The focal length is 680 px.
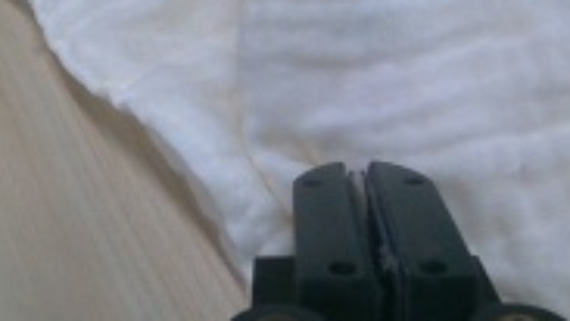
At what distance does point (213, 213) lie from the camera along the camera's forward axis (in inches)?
4.25

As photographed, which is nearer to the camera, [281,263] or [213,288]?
[281,263]

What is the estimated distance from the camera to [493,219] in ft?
0.292

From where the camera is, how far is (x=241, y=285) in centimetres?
11.1

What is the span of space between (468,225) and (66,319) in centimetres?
7.3

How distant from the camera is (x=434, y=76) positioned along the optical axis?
3.86 inches

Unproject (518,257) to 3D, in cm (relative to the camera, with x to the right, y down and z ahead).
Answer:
(3.0, 1.3, 8.7)

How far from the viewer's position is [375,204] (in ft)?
0.289

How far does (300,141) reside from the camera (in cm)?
10.4

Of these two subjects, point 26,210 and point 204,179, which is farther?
point 26,210

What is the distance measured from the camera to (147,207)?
127 millimetres

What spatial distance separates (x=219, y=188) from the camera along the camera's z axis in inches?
4.16

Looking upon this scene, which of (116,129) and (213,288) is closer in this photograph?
(213,288)

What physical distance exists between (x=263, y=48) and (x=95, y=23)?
0.153 feet

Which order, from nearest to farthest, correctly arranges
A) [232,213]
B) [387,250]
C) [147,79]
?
1. [387,250]
2. [232,213]
3. [147,79]

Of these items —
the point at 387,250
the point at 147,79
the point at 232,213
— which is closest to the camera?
the point at 387,250

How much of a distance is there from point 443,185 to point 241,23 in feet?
0.166

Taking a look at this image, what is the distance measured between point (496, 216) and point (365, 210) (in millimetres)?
17

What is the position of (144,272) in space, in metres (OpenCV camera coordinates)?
(-0.025, 0.020, 0.122)

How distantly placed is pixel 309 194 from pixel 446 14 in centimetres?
3.7

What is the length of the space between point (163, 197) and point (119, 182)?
11 mm

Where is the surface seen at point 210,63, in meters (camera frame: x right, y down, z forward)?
(-0.013, -0.017, 0.122)

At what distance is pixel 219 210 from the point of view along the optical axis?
106 mm
